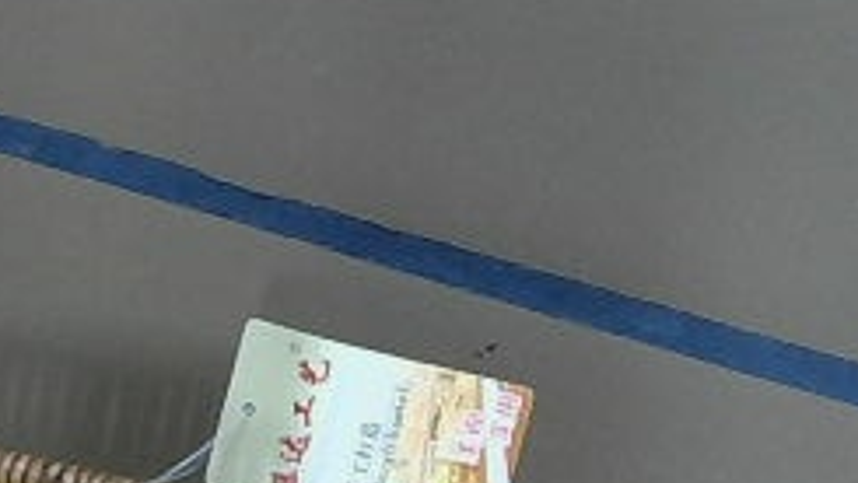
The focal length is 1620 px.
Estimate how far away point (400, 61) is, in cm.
40.5
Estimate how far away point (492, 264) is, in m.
0.40
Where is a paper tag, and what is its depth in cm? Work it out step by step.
Location: (341, 435)
Edges: (224, 403), (509, 475)
Span in the image = sqrt((509 - 224)^2 + (475 - 403)^2) = 294 px
True span ≈ 7.1 cm
Depth = focal length * true span / span in the image = 1620 * 7.1 / 294 = 39.1 cm
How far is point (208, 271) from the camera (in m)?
0.41
